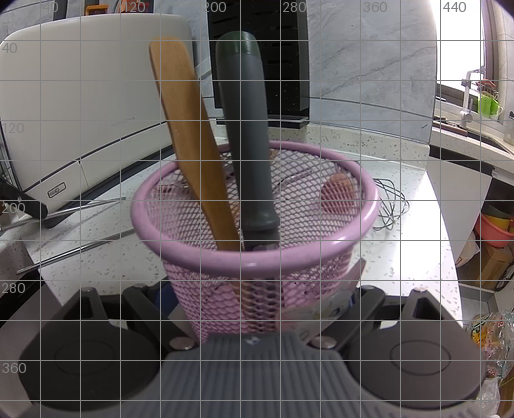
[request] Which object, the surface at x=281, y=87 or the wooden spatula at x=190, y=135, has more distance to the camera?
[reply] The surface at x=281, y=87 is further.
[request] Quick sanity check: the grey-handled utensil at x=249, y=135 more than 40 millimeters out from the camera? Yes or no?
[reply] yes
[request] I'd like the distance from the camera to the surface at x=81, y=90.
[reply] I'd say 224 millimeters.
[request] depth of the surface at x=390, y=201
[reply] 239 millimeters or so.
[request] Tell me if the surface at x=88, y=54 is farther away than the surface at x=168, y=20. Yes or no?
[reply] no
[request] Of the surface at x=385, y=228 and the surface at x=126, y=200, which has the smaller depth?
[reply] Should be the surface at x=385, y=228.
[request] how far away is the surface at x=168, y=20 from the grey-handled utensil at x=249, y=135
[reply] It comes to 407 millimeters.
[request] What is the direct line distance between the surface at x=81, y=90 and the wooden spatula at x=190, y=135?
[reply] The distance is about 278 millimeters.
